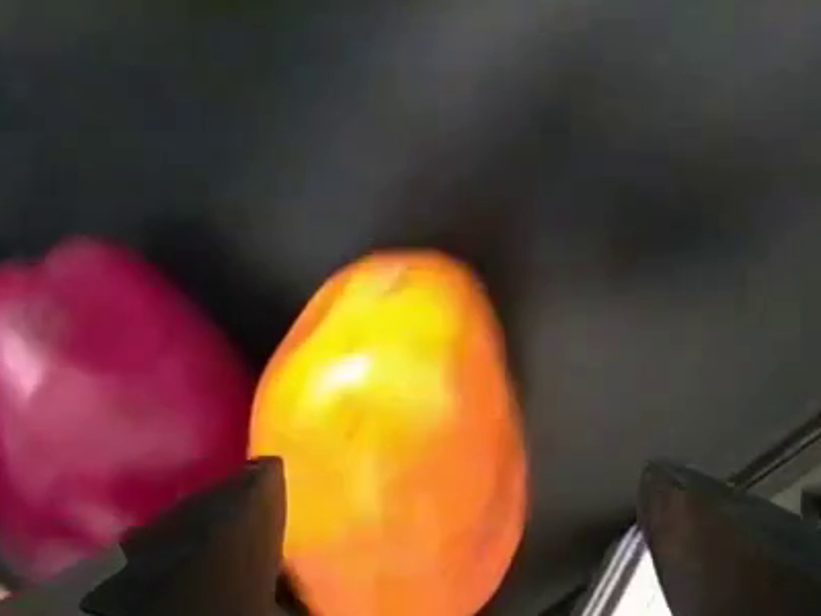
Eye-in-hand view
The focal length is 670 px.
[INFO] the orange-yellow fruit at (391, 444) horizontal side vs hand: left
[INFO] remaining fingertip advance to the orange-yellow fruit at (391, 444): 3.7 centimetres
